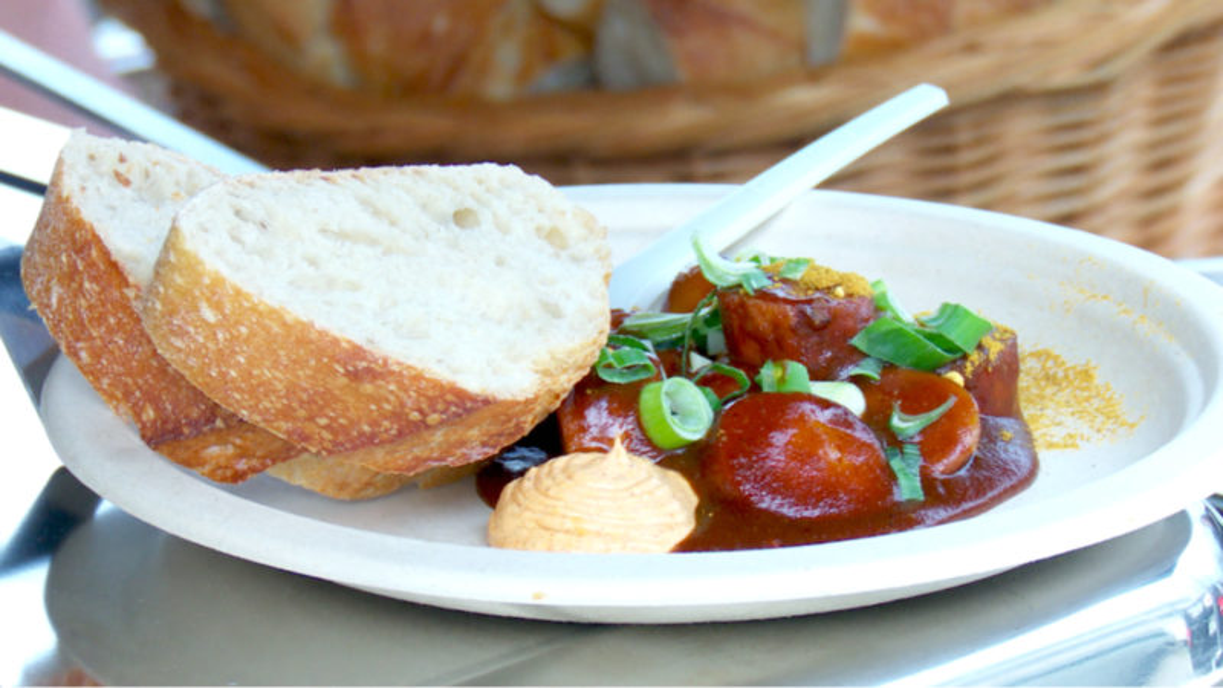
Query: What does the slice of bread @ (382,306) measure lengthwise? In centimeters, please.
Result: 8.8
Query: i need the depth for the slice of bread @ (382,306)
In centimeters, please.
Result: 36.7
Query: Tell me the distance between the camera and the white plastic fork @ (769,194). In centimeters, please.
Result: 46.0
